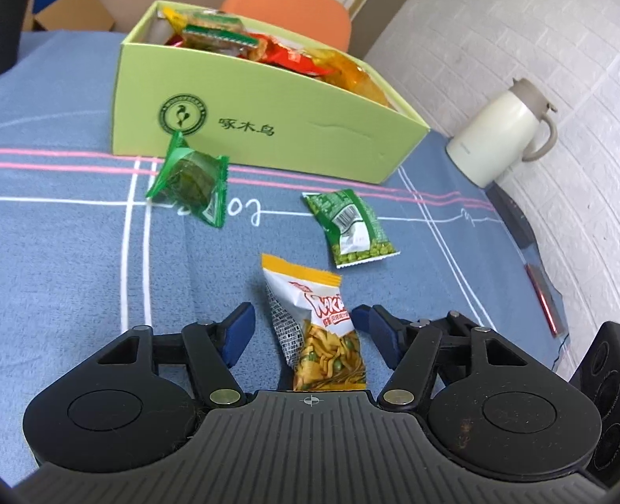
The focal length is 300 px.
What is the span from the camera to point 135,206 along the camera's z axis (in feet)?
0.551

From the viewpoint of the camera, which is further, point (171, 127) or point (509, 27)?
point (509, 27)

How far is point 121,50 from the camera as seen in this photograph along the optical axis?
0.116m

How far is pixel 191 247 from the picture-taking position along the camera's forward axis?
0.174 metres

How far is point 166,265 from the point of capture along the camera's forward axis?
0.522 feet

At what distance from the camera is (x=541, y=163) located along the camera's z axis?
49.2 cm

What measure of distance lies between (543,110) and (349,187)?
493mm

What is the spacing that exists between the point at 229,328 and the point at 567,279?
666mm

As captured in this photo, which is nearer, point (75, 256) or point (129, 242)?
point (75, 256)

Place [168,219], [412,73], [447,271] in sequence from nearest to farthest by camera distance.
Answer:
[168,219]
[447,271]
[412,73]

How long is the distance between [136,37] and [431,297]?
1.071ft

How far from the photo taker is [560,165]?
1.476ft

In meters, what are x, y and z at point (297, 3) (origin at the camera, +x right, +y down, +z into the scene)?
(-0.034, -0.601, 0.527)

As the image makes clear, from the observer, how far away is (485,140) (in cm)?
49.4

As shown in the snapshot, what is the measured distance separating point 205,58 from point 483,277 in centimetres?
38.4

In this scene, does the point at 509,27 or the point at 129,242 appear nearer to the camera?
the point at 129,242

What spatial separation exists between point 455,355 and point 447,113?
828 mm

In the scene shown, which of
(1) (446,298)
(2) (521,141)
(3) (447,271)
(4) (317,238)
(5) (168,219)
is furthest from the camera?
(2) (521,141)

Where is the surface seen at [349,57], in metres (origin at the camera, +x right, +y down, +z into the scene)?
(0.052, -0.260, 0.330)

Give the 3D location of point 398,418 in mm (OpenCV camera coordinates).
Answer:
(19, 37, 55)

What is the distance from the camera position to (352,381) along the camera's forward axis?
0.142 m

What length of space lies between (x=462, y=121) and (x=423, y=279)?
62.8 centimetres

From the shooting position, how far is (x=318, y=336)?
5.37 inches
